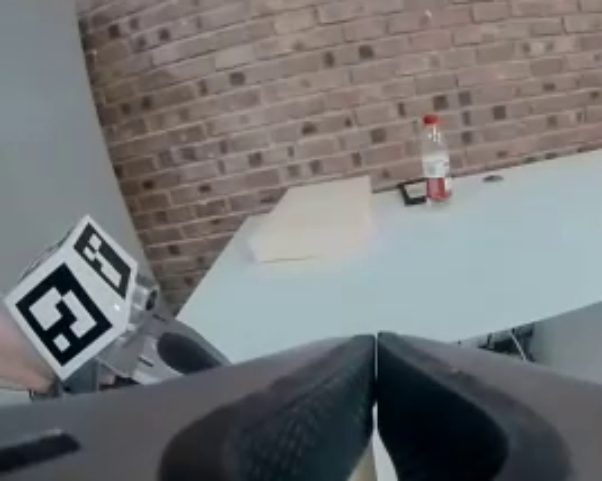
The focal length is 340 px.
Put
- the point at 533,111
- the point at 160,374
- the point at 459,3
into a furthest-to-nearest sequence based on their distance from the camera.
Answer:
the point at 533,111
the point at 459,3
the point at 160,374

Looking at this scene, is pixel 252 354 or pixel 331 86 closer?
pixel 252 354

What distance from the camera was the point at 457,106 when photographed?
2.727 feet

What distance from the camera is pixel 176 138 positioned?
991mm

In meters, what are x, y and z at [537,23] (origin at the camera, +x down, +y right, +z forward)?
(-0.608, 0.660, 0.676)

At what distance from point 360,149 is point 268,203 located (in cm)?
32.6

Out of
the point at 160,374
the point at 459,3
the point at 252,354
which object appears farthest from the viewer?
the point at 459,3

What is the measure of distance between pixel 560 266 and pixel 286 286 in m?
0.493

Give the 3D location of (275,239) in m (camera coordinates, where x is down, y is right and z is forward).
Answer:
(-0.002, -0.055, 0.732)

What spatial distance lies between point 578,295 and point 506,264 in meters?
0.140

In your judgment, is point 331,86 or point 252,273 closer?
point 252,273

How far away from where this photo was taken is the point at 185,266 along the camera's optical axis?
1191 millimetres

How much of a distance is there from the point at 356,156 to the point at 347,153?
27mm

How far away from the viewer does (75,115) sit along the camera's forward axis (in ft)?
2.715

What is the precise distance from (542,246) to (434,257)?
204 millimetres

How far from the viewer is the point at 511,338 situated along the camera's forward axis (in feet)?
3.407

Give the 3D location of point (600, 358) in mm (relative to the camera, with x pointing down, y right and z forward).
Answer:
(316, 675, 598)

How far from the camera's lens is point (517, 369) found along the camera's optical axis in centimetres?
7.4

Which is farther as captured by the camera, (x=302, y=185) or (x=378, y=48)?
(x=302, y=185)

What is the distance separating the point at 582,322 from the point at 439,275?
48.1 centimetres

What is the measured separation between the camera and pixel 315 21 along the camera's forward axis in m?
0.786

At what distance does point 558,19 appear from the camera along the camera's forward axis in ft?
2.150

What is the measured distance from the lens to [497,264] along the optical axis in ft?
1.715
